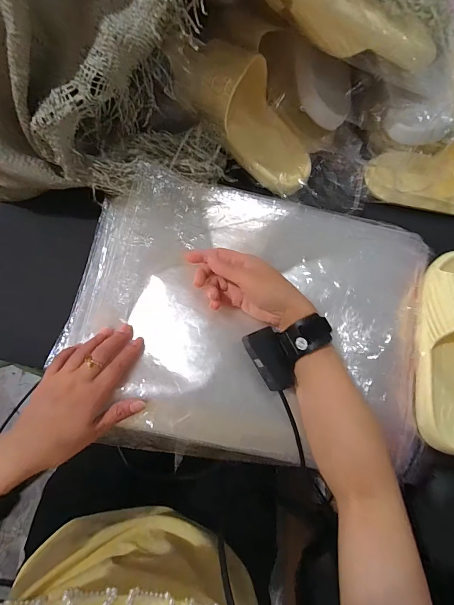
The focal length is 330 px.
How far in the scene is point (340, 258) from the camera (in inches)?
15.94

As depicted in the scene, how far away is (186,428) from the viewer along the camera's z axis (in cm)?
35.5

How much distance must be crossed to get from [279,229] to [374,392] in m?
0.221

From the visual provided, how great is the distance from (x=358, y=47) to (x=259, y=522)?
2.199ft

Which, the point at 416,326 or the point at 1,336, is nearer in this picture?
the point at 416,326

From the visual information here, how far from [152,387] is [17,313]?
0.230 metres

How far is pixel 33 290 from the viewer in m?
0.451

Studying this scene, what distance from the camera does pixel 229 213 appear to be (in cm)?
40.7

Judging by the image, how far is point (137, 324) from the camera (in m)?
0.390

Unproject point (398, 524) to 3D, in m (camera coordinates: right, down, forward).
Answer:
(0.154, 0.200, 0.288)

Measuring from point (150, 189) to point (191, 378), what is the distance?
0.218 m

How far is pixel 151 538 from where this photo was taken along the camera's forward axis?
408mm

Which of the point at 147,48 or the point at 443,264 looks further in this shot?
the point at 443,264

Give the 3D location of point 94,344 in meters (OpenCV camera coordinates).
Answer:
(-0.144, 0.046, 0.357)

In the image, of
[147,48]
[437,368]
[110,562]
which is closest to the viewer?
[147,48]

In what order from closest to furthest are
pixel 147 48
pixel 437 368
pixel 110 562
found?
pixel 147 48, pixel 110 562, pixel 437 368

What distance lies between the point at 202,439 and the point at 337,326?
0.205 m

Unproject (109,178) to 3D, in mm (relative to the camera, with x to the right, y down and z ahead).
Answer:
(-128, -134, 360)

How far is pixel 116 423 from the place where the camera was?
338 mm

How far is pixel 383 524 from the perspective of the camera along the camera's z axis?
288mm

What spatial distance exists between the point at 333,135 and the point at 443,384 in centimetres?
36.8

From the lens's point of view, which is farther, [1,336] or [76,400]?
[1,336]

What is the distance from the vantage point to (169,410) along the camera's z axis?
1.158ft
